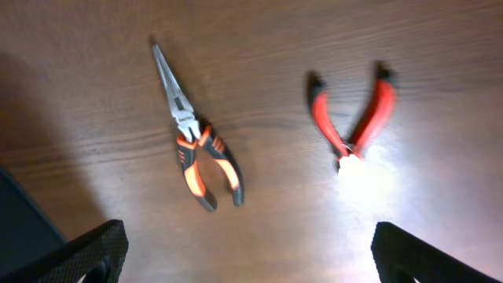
does the tool need to go right to center on the pliers at (191, 138)
No
Along the approach direction, how far is the pliers at (191, 138) past the fingertips?
13.2 centimetres
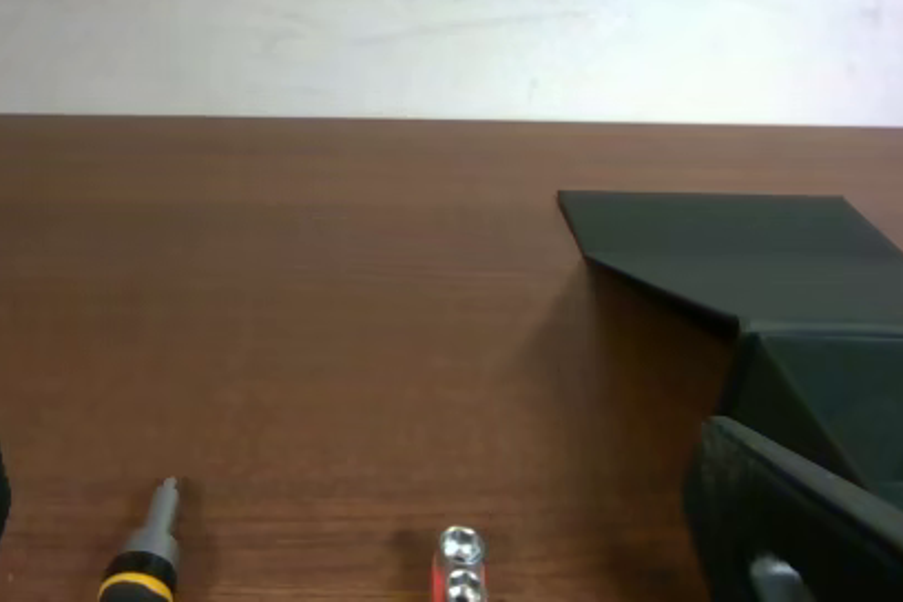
does the tool need to go right to center on the screwdriver
No
Along the approach direction, how far is the screwdriver past the fingertips?
9.3 centimetres
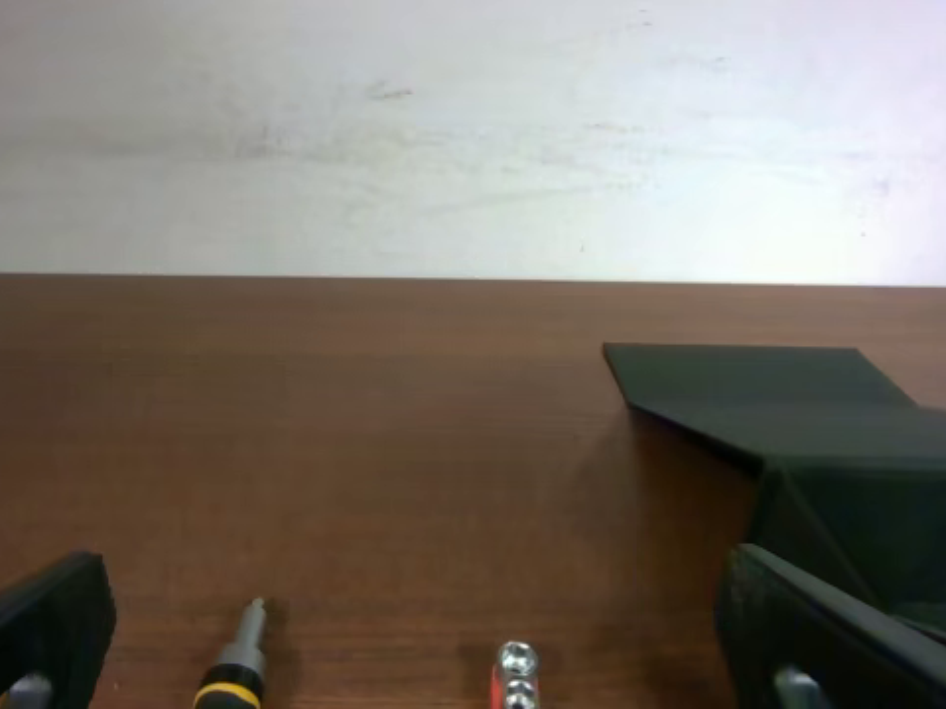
does the tool need to go right to center on the screwdriver
No
Along the approach direction, how far is the screwdriver past the fingertips?
9.5 centimetres
